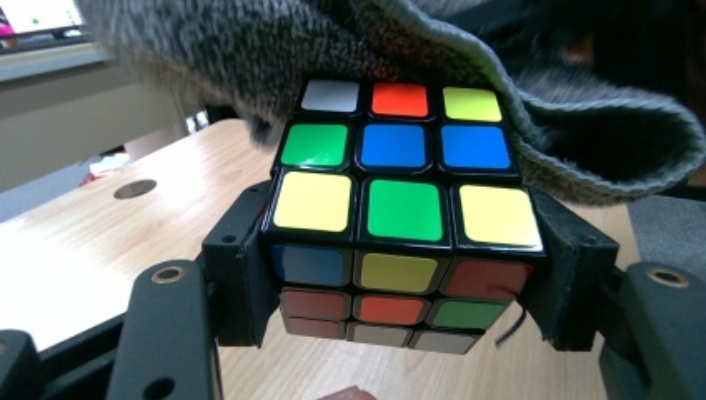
Which is farther from the spot the photo was taken from, the spot at pixel 395,147 or the spot at pixel 32,34?
The spot at pixel 32,34.
how far away is the spot at pixel 395,109 from the camera in this shot
I need it in centimeters.
9.2 cm.
Under 20 cm from the camera, the spot at pixel 74,262? Reply YES or NO.
NO.
At what distance from the camera does the spot at pixel 480,370 appear, in centimeters?
20.2 cm.
Tell me the distance from the camera to the spot at pixel 418,352. I need it in centimeters.
21.6 cm.
At what distance from the camera does the spot at pixel 488,120 appear, in centimeters?
9.0 cm.
